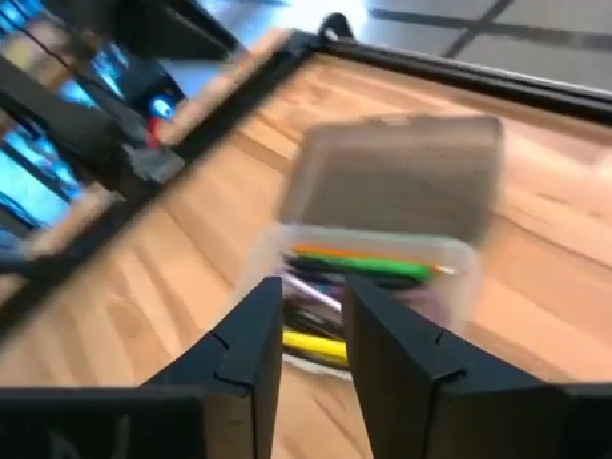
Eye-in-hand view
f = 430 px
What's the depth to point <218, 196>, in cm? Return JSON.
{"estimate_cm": 56.9}
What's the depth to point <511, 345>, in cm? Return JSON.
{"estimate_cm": 32.5}
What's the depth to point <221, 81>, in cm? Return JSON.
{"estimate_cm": 72.9}
